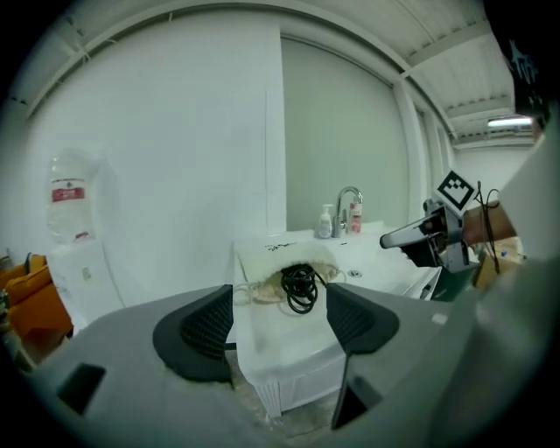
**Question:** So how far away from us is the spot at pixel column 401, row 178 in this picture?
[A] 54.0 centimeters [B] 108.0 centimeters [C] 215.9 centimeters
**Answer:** B

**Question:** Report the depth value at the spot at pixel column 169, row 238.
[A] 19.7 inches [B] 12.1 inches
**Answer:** A

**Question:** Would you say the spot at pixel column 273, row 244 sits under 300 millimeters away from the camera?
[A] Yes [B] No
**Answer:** B

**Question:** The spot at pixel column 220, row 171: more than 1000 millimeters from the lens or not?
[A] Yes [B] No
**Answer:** B

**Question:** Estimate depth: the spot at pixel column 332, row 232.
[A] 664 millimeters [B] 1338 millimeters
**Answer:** A

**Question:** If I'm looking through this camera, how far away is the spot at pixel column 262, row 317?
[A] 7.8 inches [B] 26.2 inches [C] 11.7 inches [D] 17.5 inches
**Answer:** A

